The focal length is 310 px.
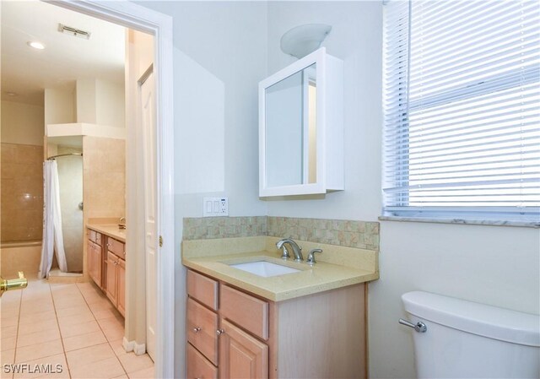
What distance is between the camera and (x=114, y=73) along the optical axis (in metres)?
4.11

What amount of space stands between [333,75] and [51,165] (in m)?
4.54

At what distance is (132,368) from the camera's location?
2068 millimetres

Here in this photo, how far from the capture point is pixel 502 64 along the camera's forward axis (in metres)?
1.03

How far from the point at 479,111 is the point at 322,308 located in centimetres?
91

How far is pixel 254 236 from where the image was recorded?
1.98 m

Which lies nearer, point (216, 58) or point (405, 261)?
point (405, 261)

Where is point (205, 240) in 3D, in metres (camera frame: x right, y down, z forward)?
(-0.37, 0.29, 1.77)

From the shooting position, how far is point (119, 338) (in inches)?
98.3

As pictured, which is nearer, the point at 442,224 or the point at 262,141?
the point at 442,224

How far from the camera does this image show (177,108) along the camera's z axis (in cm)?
171

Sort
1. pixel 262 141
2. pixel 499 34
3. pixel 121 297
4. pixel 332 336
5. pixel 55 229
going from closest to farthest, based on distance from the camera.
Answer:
pixel 499 34
pixel 332 336
pixel 262 141
pixel 121 297
pixel 55 229

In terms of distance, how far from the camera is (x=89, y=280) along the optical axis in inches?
167

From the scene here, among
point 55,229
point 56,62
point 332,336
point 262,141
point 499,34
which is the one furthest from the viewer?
point 55,229

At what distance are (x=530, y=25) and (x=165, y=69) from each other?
154 cm

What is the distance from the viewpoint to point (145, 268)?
2.29m

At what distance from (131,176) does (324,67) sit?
1.60 m

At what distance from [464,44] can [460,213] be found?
611 mm

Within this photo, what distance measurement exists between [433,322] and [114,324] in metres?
2.73

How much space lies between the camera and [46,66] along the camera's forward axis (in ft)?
12.4

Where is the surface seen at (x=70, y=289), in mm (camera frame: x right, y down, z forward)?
(-2499, 1257, 3895)

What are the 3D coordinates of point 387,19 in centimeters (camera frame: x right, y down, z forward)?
(51, -74, 136)

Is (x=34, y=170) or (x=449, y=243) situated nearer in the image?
(x=449, y=243)
